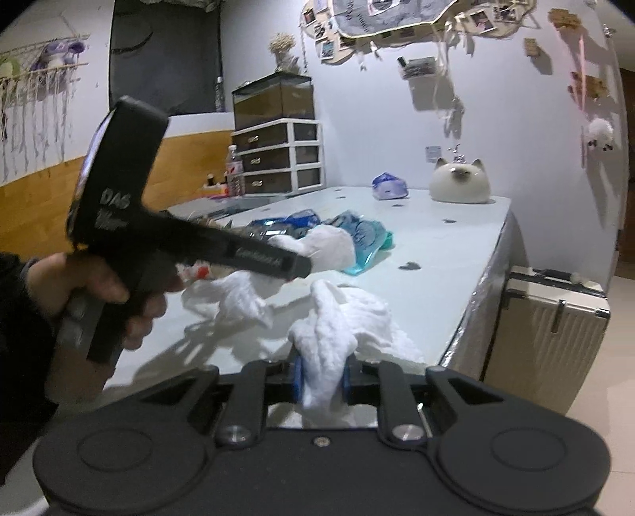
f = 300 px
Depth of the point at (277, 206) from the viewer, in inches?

I'd say 35.2 in.

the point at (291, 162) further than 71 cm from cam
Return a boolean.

true

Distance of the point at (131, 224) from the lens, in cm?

Roughly 12.1 cm.

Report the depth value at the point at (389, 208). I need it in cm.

I'd estimate 70.2 cm.

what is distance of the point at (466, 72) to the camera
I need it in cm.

69.7 cm, roughly.

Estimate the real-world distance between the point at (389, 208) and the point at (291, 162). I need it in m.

Around 0.494 m, point to point.

